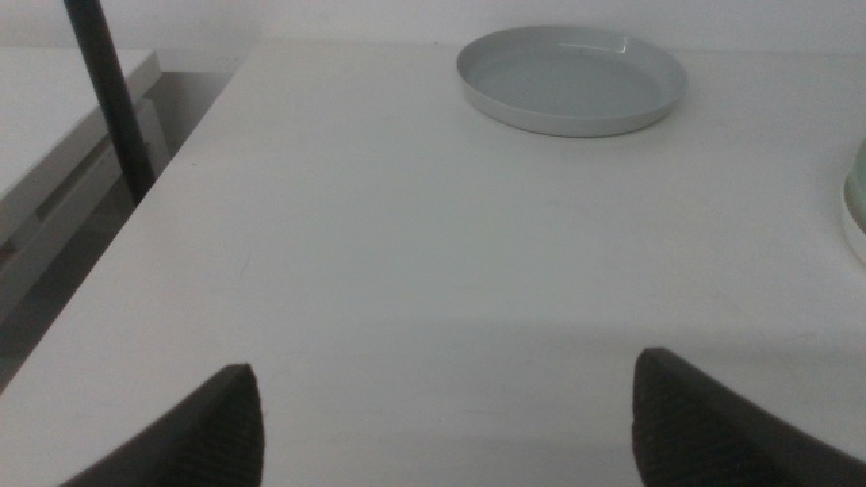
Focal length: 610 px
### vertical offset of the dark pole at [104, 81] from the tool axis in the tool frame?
It's 2.4 cm up.

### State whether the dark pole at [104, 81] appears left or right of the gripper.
The answer is left.

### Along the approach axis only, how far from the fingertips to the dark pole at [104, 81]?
28.5 cm forward.

